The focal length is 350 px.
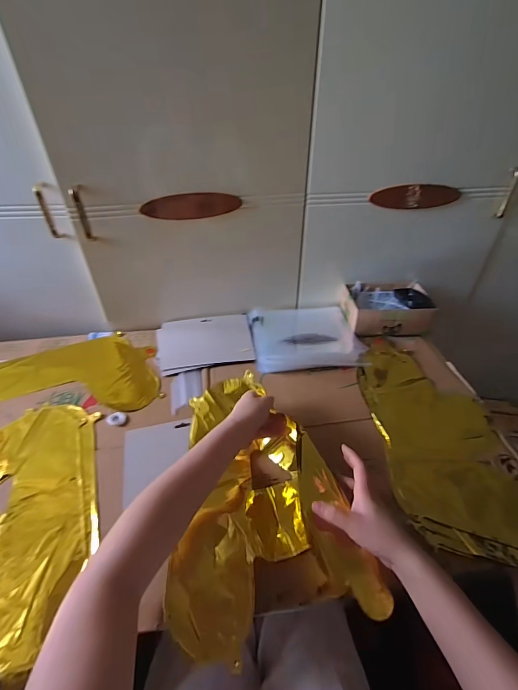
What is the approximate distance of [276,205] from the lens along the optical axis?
2.386ft

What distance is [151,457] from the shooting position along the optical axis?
57.9cm

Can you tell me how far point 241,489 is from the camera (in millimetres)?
508

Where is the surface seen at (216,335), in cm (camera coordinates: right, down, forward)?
(-9.9, -2.2, 81.7)

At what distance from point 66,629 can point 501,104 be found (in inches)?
40.51

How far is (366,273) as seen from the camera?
3.125ft

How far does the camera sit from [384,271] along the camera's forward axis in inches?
36.93

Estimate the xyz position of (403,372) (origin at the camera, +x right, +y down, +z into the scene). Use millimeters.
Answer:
(316, 61, 760)

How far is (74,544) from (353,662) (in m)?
0.45

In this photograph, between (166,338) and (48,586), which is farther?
(166,338)

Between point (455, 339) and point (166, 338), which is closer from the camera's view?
point (166, 338)

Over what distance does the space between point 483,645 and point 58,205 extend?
901mm

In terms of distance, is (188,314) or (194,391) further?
(188,314)

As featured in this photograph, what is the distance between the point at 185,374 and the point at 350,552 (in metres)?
0.43

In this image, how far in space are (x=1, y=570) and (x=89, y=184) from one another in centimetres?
62.0

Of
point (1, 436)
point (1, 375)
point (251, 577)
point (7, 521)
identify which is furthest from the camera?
point (1, 375)

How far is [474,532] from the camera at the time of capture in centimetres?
49.3

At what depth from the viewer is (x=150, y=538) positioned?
34.1 centimetres

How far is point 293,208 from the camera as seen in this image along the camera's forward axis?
2.413 feet

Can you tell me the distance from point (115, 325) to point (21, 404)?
252mm

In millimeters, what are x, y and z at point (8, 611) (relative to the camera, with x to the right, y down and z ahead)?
(-303, 322, 419)

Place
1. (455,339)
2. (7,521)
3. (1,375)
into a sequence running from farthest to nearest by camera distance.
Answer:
(455,339) → (1,375) → (7,521)

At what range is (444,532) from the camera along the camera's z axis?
0.49 m
